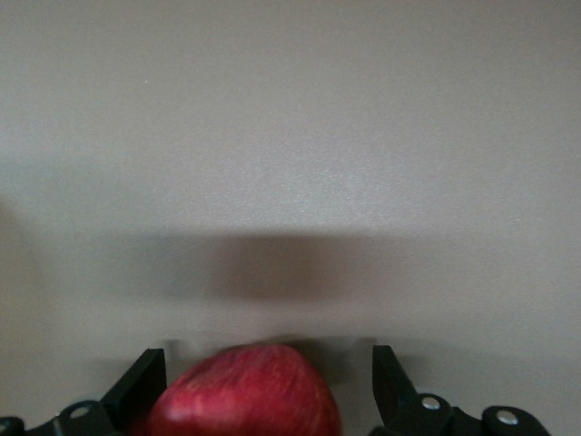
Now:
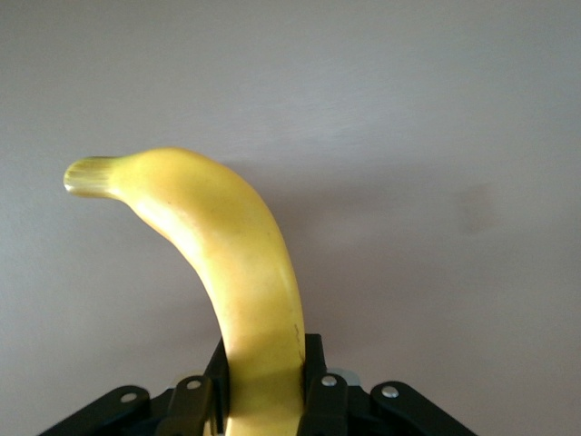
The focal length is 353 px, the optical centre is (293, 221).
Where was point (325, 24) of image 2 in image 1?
[177, 105]
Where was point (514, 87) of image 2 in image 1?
[396, 251]
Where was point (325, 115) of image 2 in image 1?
[146, 215]
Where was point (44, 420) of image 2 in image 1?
out of view
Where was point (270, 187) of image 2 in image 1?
[49, 284]
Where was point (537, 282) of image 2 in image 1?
out of view
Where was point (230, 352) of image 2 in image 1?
moved
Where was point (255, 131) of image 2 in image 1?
[54, 207]
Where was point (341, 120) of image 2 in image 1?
[165, 227]
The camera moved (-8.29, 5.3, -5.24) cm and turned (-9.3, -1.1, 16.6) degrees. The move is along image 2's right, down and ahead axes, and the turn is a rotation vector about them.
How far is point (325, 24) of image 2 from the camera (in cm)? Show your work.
Match in image 1: (177, 105)
Lens distortion: small
Without the rotation = (177, 105) rotated by (9.3, 1.1, -16.6) degrees = (139, 80)
Disparity in x = 139 - 325 = -186 px
Pixels from centre = 139 - 293 = -154 px
Depth = (focal length · move right - pixels from centre · move ahead) / disparity = (353 · (-8.29) - (-154) · (-5.24)) / (-186) = (-2926.37 - 806.96) / (-186) = -3733.33 / (-186) = 20.1 cm
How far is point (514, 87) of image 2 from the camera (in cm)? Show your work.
Match in image 1: (396, 251)
Lens distortion: small
Without the rotation = (396, 251) rotated by (9.3, 1.1, -16.6) degrees = (400, 162)
Disparity in x = 400 - 514 = -114 px
Pixels from centre = 400 - 293 = 107 px
Depth = (focal length · move right - pixels from centre · move ahead) / disparity = (353 · (-8.29) - 107 · (-5.24)) / (-114) = (-2926.37 - (-560.68)) / (-114) = -2365.69 / (-114) = 20.8 cm
